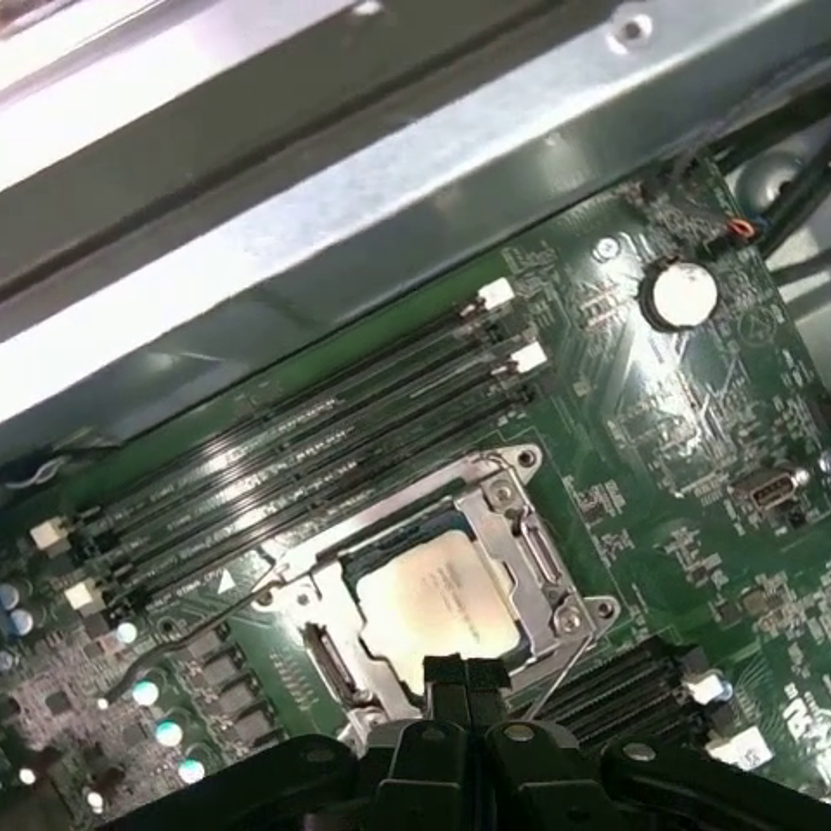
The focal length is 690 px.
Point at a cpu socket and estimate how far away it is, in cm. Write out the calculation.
Location: (449, 566)
Endpoints: (315, 662), (552, 544)
Size in pixels = sqrt((552 - 315)^2 + (662 - 544)^2) = 265 px
Physical size ≈ 8.4 cm
Distance from the camera = focal length * physical size / size in pixels = 690 * 8.4 / 265 = 21.9 cm
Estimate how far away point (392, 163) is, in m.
0.07
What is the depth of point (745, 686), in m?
0.23
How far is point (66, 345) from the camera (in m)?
0.07
